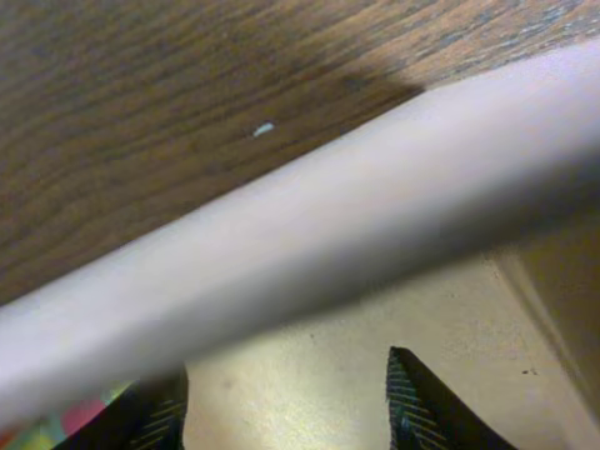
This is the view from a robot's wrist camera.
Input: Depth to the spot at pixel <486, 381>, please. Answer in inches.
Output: 5.3
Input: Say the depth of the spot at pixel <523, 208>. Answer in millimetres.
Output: 123
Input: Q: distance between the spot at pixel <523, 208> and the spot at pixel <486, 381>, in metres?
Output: 0.058
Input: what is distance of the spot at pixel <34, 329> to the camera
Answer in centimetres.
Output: 14.1
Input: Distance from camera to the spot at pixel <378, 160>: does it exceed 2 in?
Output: Yes
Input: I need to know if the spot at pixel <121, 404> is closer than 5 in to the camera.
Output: Yes
